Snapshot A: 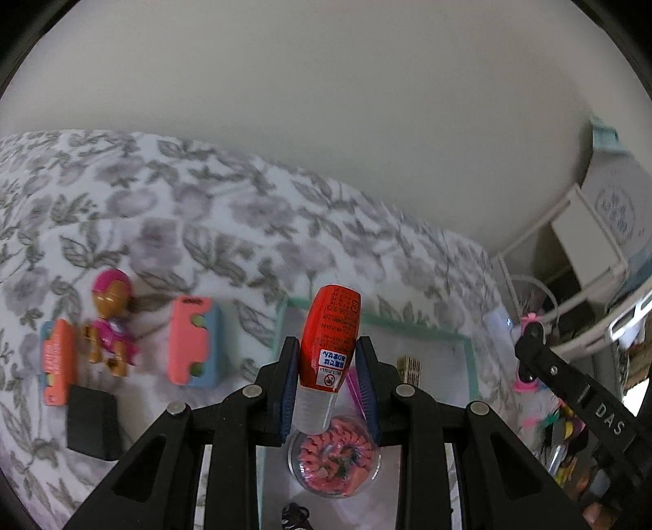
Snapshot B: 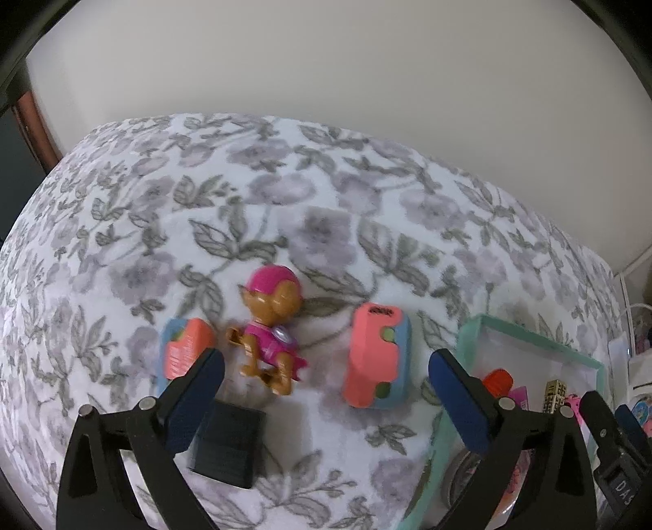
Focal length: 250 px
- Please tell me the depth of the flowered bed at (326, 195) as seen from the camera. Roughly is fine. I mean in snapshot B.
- Around 23 centimetres
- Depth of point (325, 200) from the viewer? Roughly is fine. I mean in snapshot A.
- Around 32 centimetres
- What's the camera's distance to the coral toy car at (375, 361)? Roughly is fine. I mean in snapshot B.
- Around 15 centimetres
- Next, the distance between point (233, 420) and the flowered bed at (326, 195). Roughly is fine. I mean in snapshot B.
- Around 20 centimetres
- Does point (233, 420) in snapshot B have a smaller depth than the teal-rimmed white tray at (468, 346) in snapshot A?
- Yes
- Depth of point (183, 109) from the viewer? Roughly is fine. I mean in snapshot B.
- Around 33 centimetres
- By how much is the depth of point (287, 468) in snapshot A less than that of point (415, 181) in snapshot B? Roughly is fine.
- 10 centimetres
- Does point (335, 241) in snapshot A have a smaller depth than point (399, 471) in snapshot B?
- No
